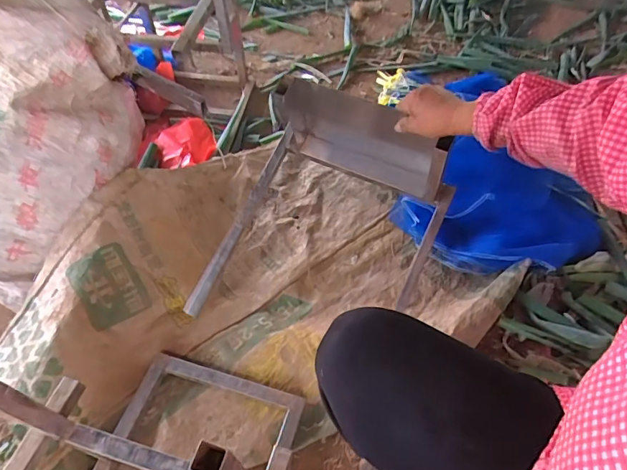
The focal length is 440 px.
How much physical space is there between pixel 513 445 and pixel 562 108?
342 millimetres

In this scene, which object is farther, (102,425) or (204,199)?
(204,199)

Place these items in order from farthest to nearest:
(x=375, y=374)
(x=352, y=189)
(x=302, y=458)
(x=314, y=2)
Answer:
1. (x=314, y=2)
2. (x=352, y=189)
3. (x=302, y=458)
4. (x=375, y=374)

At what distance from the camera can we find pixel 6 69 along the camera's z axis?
2.455ft

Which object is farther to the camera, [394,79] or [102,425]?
[394,79]

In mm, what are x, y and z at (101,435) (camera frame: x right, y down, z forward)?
(-283, 269, 587)

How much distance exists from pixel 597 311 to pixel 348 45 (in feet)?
4.016

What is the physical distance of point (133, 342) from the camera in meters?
0.853

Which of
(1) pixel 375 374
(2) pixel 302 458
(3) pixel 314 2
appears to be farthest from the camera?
(3) pixel 314 2

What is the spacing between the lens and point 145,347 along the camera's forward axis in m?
0.857

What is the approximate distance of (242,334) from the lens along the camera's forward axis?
86.9 centimetres

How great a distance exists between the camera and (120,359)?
83.0cm

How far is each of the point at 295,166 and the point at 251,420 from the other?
0.663m

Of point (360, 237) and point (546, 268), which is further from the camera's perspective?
point (360, 237)

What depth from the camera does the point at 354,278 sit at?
0.965 m

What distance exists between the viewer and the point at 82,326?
80.3cm

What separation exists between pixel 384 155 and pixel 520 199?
0.380 meters

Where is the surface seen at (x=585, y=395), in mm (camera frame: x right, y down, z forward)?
(177, 105, 276)

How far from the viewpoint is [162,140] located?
1.285 metres

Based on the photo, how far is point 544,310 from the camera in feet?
2.764

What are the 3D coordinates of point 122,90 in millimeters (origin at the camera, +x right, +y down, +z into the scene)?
(-393, -298, 920)

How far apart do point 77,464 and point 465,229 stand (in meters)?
0.866

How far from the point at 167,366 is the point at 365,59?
1265 mm
